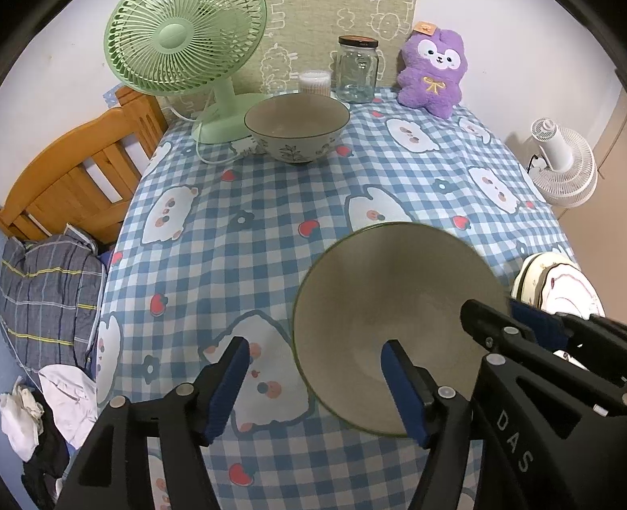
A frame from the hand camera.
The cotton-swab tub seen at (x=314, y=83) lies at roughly 33.9 cm from the camera.
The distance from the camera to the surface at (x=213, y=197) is 28.9 cm.
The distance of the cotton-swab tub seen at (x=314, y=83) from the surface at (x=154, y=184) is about 30.1 cm.
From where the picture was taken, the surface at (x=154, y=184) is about 31.6 cm away.
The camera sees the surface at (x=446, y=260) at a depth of 13.5 cm.
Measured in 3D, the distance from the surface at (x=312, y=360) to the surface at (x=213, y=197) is 24.7 cm.
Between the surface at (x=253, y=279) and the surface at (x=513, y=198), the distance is 39.9 cm.
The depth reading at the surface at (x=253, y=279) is 23.0 cm.
